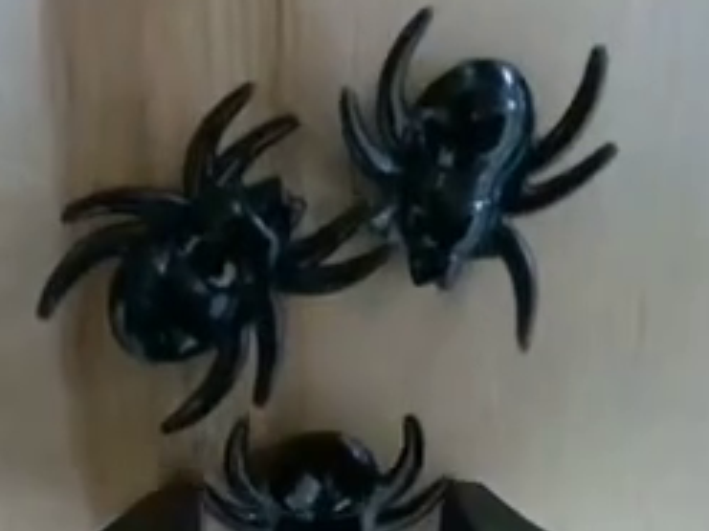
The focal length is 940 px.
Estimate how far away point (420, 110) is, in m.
0.092
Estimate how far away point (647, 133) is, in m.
0.095
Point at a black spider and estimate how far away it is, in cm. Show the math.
Position in the image: (452, 159)
Edges: (344, 97), (563, 197)
Apparent size = sqrt((563 - 344)**2 + (197 - 97)**2) = 241 px
Physical size ~ 2.5 cm
Distance = focal length * physical size / apparent size = 940 * 2.5 / 241 = 9.8 cm
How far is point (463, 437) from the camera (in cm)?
10.6
